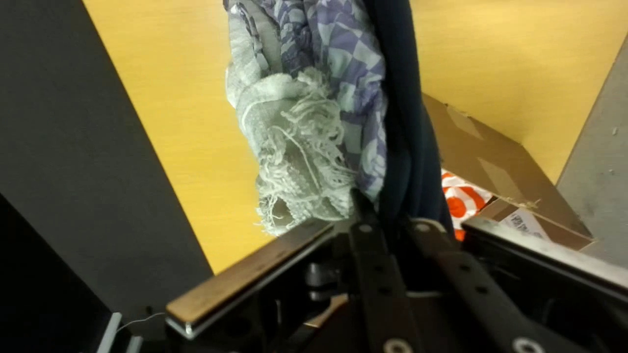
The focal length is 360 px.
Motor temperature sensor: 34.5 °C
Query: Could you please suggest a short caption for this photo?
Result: Gripper with bunched fabrics
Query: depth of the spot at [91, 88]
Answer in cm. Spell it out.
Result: One hundred fifty-two centimetres
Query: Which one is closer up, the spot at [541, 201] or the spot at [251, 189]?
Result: The spot at [541, 201]
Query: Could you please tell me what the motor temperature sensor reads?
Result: 34.5 °C
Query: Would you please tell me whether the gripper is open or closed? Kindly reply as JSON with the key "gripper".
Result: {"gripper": "closed"}
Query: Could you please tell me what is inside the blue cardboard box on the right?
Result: The box is brown, not blue; something red and white is visible in it.
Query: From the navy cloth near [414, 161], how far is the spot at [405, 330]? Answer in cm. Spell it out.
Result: Eight centimetres
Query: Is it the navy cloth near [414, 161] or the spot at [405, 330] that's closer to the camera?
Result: The spot at [405, 330]
